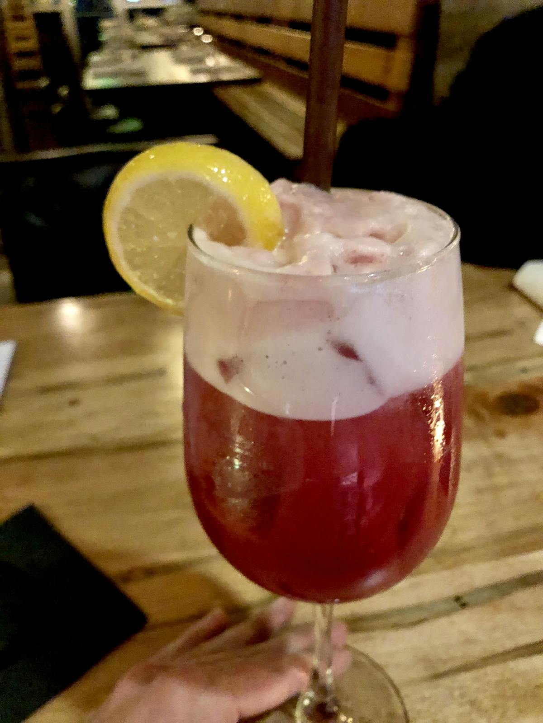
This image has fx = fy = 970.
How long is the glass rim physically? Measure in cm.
about 7.1 cm

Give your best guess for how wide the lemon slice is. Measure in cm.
about 5.4 cm

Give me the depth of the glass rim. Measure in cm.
about 25.5 cm

